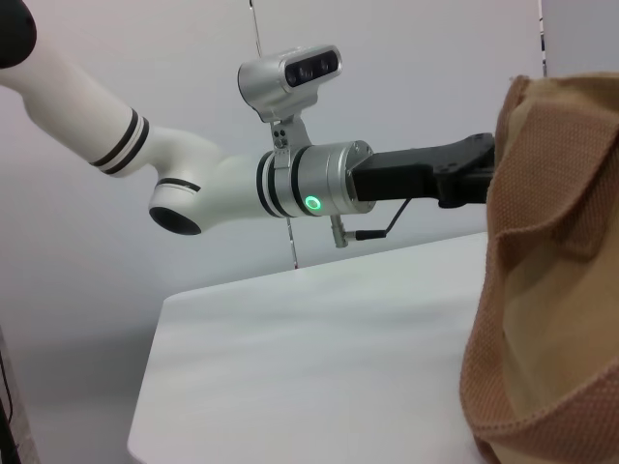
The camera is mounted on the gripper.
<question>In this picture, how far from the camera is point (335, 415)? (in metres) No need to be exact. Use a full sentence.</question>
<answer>The distance between the lens and point (335, 415) is 0.42 metres.</answer>
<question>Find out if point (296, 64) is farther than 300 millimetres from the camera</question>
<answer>Yes.</answer>
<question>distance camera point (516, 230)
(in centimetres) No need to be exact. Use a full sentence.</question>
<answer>Looking through the camera, point (516, 230) is about 30 centimetres away.</answer>
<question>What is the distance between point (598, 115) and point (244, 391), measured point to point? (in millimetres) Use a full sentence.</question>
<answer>The distance separating point (598, 115) and point (244, 391) is roughly 333 millimetres.</answer>
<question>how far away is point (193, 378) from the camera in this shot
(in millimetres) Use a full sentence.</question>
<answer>Point (193, 378) appears at a camera distance of 518 millimetres.</answer>
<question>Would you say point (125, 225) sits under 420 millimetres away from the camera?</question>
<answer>No.</answer>
